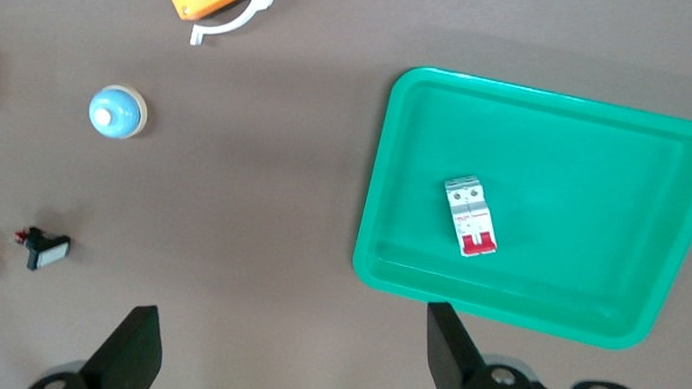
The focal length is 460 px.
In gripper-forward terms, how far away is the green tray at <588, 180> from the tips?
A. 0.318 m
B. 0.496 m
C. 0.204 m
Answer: A
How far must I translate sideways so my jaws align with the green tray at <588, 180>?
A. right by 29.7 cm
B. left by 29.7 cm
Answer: A
